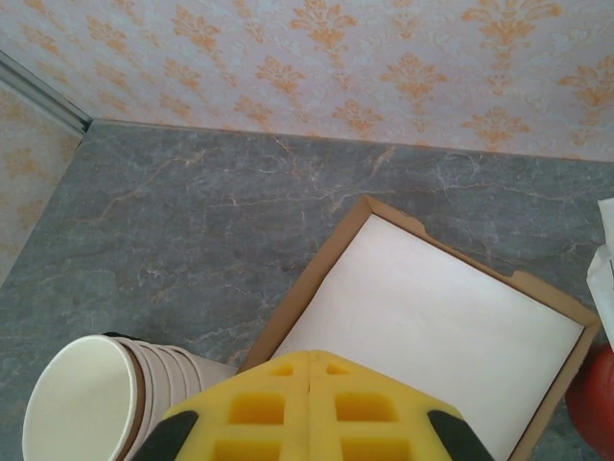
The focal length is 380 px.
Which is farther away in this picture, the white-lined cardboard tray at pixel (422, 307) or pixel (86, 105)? pixel (86, 105)
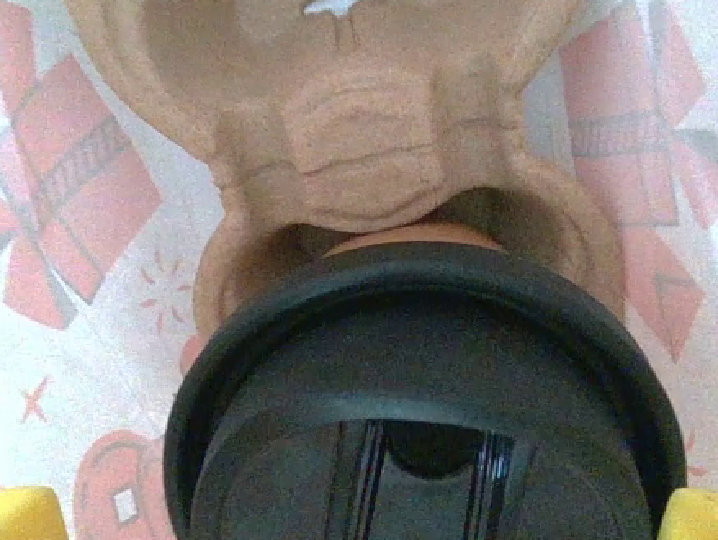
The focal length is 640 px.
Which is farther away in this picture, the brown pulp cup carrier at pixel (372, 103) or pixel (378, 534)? the brown pulp cup carrier at pixel (372, 103)
